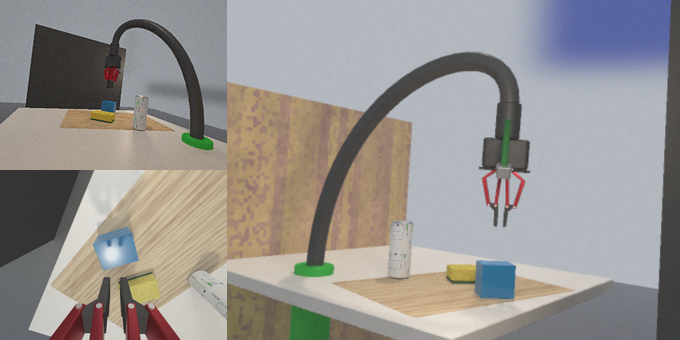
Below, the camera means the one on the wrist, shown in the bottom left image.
Depth estimate for the can seen at <212, 291>, please. -> The can seen at <212, 291> sits about 9.0 inches away.
Depth estimate for the sponge seen at <143, 288>, please. -> The sponge seen at <143, 288> sits about 10.5 inches away.
Depth estimate for point <206, 331>, please. -> Point <206, 331> sits about 15.6 inches away.
Depth estimate for the block seen at <116, 248>, please. -> The block seen at <116, 248> sits about 7.4 inches away.
Depth estimate for point <219, 284>, please. -> Point <219, 284> sits about 9.1 inches away.
Depth estimate for point <132, 227>, please. -> Point <132, 227> sits about 9.5 inches away.
